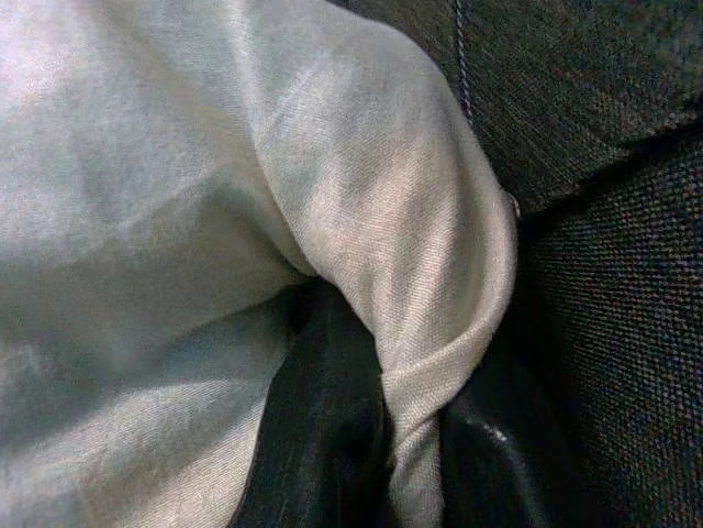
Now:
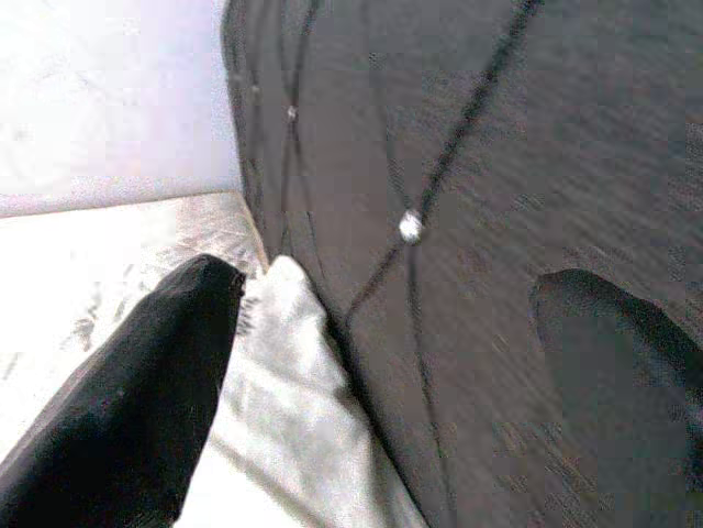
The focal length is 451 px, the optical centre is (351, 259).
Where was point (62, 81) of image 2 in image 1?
out of view
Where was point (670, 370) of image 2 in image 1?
on the gripper
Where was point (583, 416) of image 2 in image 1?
on the gripper
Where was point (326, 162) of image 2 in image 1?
out of view
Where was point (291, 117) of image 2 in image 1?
out of view
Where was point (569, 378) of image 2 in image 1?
on the gripper
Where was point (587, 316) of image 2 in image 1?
on the gripper
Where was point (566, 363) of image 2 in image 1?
on the gripper
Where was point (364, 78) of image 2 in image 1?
out of view
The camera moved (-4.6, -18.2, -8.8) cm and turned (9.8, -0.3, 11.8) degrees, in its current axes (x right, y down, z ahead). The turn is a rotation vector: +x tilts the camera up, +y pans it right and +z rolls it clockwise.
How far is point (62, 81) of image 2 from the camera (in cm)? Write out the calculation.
Same point in image 1: out of view, so can't triangulate
Estimated depth ~ 106.2 cm
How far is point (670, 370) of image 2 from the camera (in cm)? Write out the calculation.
Same point in image 1: it moves with the camera, so can't triangulate
Estimated depth ~ 6.3 cm
